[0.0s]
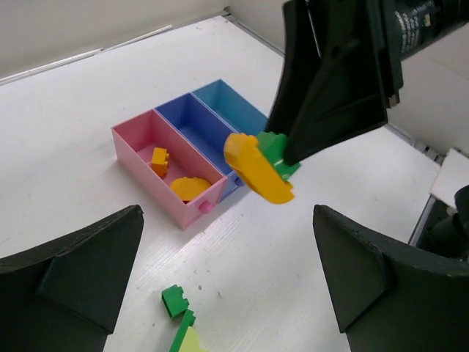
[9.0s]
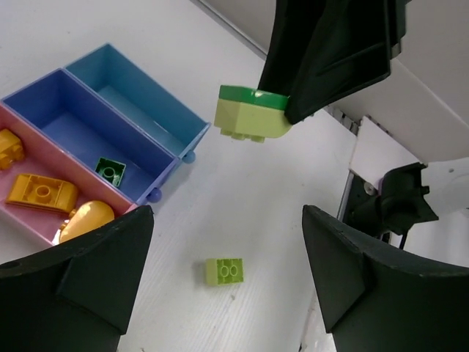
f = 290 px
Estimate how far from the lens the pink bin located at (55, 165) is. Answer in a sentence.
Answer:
The estimated depth of the pink bin located at (55, 165) from the camera is 31 centimeters.
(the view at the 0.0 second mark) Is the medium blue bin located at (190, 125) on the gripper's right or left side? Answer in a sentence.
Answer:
With respect to the fingers, the medium blue bin located at (190, 125) is located on the left.
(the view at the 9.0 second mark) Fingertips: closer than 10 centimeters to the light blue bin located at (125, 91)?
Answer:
no
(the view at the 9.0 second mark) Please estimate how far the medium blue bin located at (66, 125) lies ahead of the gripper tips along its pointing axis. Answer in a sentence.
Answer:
The forward distance from the fingertips along the approach axis to the medium blue bin located at (66, 125) is 20 centimeters.
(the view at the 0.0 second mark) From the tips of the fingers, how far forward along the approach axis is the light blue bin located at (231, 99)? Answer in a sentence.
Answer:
Projected onto the approach axis, the distance from the fingertips to the light blue bin located at (231, 99) comes to 37 centimeters.
